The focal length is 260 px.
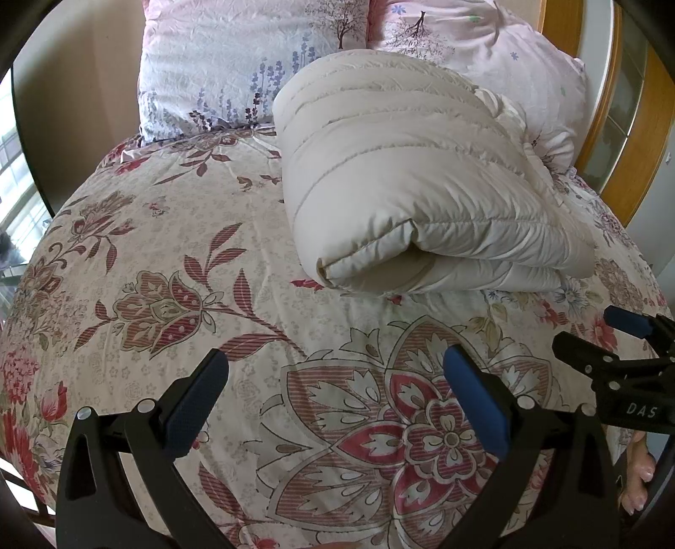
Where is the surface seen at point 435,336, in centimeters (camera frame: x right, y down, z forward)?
(6.1, 3.8, 14.8)

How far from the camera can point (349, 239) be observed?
101mm

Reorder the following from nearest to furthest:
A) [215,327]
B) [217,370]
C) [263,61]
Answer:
[217,370] < [215,327] < [263,61]

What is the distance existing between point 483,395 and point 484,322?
0.101 m

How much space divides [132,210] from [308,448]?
28.1 cm

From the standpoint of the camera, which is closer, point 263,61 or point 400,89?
point 400,89

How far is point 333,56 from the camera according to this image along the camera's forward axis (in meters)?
0.198

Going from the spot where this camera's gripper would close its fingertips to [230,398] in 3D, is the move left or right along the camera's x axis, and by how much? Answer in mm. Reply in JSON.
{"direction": "left", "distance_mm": 54}

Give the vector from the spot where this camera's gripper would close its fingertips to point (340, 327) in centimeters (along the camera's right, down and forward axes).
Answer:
(0.3, -0.4, 1.9)

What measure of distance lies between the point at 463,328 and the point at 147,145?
0.494 meters

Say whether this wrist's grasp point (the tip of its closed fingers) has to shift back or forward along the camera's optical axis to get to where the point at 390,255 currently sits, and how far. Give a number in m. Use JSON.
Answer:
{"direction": "back", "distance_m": 0.025}

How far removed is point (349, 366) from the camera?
0.134 metres

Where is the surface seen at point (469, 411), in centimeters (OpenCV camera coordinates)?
(4.9, 5.0, 7.6)

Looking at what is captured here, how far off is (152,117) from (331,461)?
0.483 metres

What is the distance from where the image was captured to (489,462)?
0.317ft

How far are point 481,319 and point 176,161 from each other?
0.380 m

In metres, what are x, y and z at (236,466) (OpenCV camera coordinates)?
(-0.047, 0.092, 0.092)

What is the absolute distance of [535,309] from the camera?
162mm

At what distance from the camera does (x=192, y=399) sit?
0.072 meters

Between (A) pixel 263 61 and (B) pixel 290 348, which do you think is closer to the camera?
(B) pixel 290 348

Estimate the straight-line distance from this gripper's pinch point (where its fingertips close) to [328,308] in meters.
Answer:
0.031

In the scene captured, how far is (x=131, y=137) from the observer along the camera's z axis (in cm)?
32.6

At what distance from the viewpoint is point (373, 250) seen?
0.334 ft

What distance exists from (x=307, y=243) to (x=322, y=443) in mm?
96

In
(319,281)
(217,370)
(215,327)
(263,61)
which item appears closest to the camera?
(217,370)

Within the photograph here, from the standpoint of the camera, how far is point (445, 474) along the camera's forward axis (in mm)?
94
